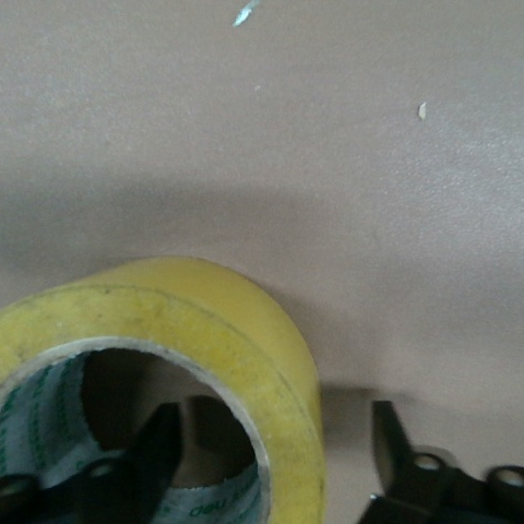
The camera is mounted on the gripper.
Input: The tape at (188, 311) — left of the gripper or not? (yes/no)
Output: yes
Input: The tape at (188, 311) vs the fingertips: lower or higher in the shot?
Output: higher
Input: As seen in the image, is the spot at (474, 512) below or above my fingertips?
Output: below
